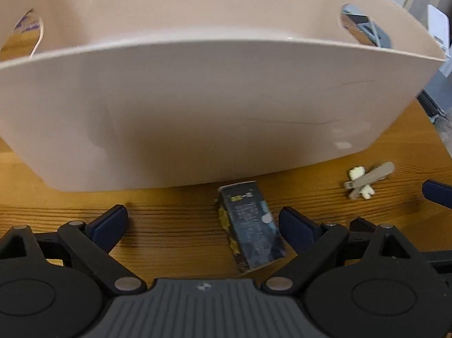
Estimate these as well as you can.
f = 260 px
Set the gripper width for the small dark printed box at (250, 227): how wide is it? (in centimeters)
2.8 cm
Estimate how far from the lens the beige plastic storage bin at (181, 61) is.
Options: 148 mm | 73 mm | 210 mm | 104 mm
73 mm
